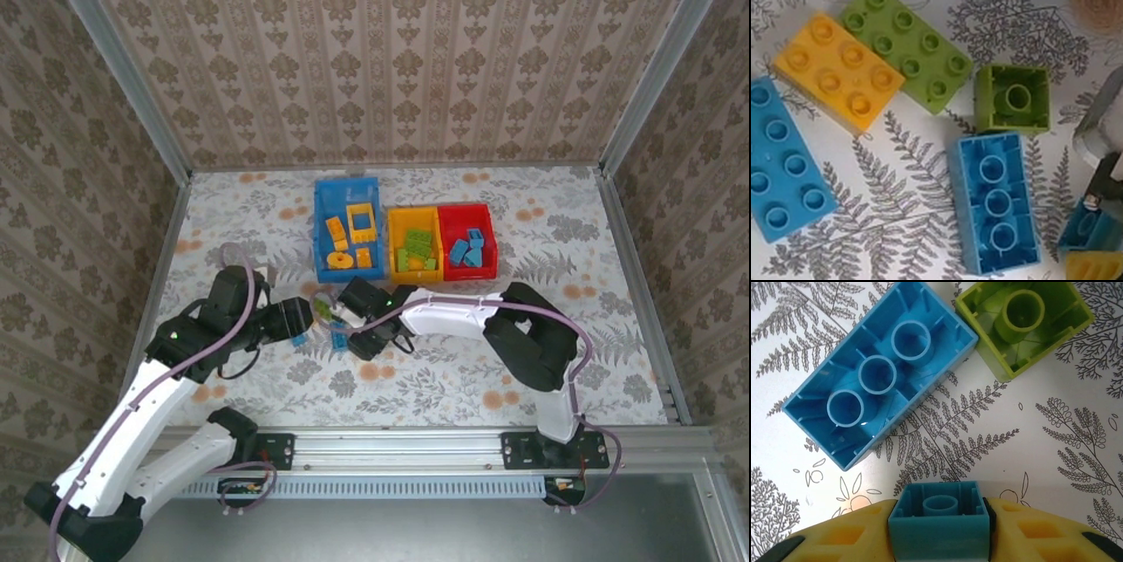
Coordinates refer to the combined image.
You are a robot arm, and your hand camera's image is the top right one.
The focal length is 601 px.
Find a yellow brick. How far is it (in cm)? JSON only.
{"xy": [836, 70], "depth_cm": 26.0}
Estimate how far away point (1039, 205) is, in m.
0.313
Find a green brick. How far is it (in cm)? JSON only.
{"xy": [907, 45], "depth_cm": 28.4}
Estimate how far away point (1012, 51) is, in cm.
31.6
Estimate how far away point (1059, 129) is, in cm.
32.2
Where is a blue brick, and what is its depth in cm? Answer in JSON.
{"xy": [763, 157], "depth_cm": 24.5}
